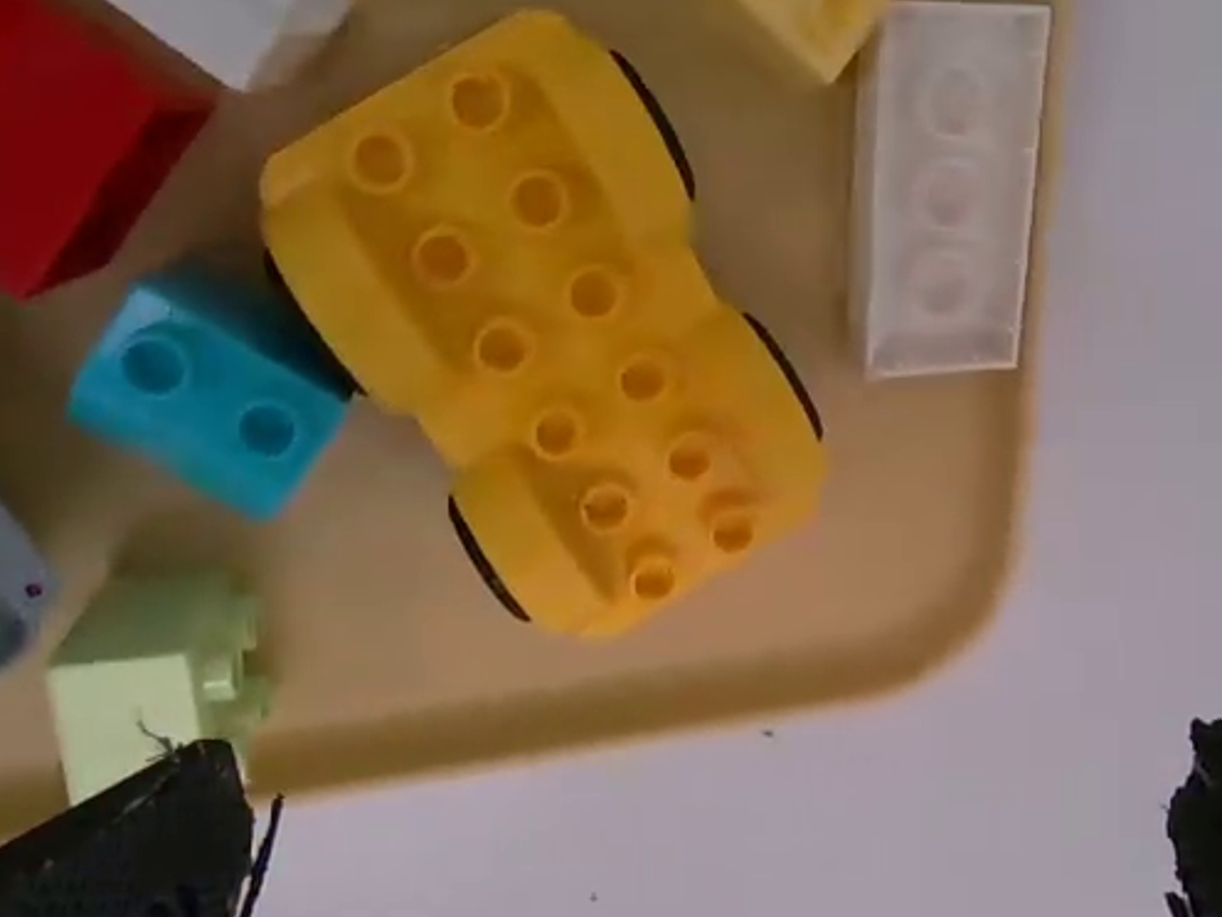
1. What's the biggest dimension of the white brick at x=949, y=188?
A) 0.06 meters B) 0.03 meters
A
2. Can I get the width of the white brick at x=949, y=188?
A) 0.02 meters B) 0.03 meters
B
3. how far is the pale green block at x=156, y=674 from the turquoise brick at x=213, y=385 in real life
A) 0.04 meters B) 0.02 meters
A
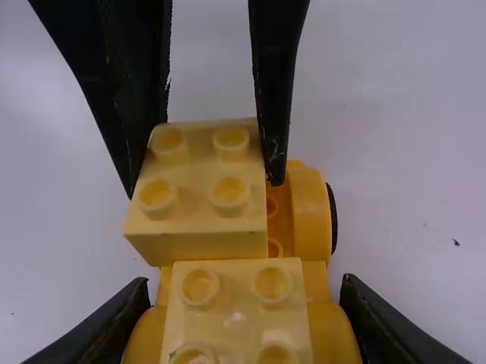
4. Can I get the width of the pale yellow four-stud block?
A) 0.13 meters B) 0.06 meters C) 0.03 meters
C
